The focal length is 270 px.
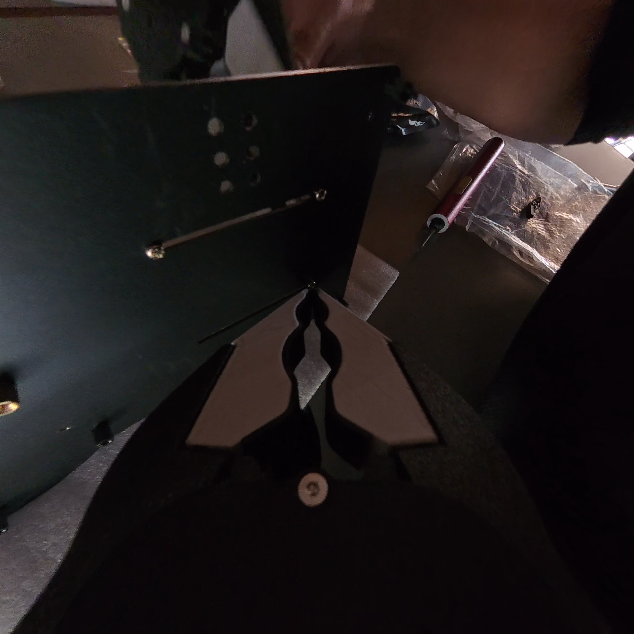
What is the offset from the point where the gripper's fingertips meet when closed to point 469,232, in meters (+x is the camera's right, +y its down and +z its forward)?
(0.145, -0.066, 0.100)

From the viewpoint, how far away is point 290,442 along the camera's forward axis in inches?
5.88

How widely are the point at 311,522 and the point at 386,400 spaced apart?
3.6 cm

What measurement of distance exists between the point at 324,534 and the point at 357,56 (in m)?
0.288

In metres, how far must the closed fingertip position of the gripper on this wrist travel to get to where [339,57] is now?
0.182

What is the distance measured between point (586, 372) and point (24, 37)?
539mm

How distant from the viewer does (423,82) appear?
220mm

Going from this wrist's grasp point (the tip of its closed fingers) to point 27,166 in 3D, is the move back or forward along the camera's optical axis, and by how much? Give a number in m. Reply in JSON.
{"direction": "back", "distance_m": 0.100}

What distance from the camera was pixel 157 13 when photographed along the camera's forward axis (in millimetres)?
131

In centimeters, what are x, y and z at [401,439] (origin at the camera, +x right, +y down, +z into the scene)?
(2.0, 3.0, 6.5)

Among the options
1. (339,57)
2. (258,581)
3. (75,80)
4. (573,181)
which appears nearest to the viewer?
(258,581)

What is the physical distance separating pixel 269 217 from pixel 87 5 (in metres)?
0.438

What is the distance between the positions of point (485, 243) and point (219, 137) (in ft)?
0.847

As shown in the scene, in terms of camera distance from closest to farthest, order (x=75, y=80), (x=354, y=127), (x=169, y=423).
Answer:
(x=169, y=423), (x=354, y=127), (x=75, y=80)

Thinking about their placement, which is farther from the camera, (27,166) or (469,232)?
(469,232)

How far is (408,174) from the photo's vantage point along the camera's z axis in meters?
0.273

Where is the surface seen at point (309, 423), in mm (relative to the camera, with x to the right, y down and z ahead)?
(-4, 64, 160)

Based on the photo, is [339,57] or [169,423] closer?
[169,423]

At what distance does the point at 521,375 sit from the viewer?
18.1 centimetres

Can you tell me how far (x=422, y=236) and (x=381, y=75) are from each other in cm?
17.0

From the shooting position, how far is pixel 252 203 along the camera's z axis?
92mm

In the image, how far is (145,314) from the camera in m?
0.093

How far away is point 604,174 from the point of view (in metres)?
0.333

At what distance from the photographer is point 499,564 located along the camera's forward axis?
0.043 meters

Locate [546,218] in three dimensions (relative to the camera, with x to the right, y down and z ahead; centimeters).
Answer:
(24.1, -10.3, 27.8)

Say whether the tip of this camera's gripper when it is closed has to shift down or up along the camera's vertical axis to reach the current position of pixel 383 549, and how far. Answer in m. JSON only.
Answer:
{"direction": "down", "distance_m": 0.053}

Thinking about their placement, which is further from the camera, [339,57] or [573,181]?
[573,181]
